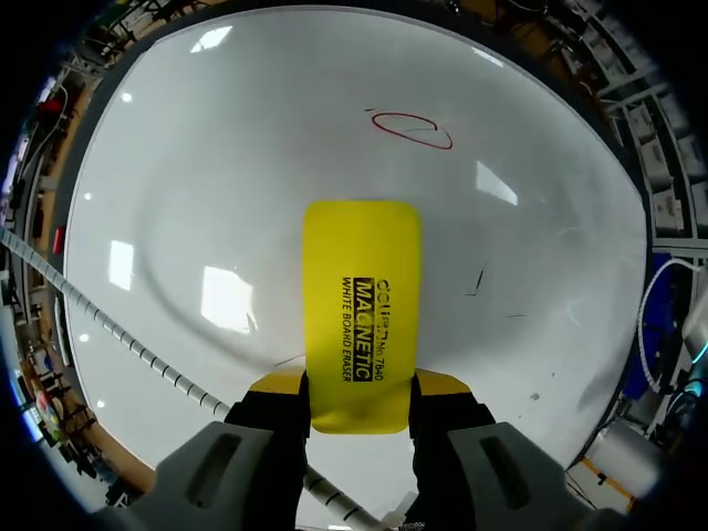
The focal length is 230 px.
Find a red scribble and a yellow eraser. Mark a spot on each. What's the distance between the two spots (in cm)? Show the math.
Red scribble: at (402, 115), depth: about 12.8 cm
Yellow eraser: at (360, 243), depth: about 8.7 cm
Difference across the image: about 9.7 cm
Depth difference = 12.8 - 8.7 = 4.1 cm
Total distance = sqrt(difference across the image^2 + depth difference^2) = sqrt(9.7^2 + 4.1^2) = 10.5 cm
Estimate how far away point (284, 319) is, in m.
0.130
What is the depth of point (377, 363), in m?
0.087
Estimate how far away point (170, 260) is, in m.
0.122
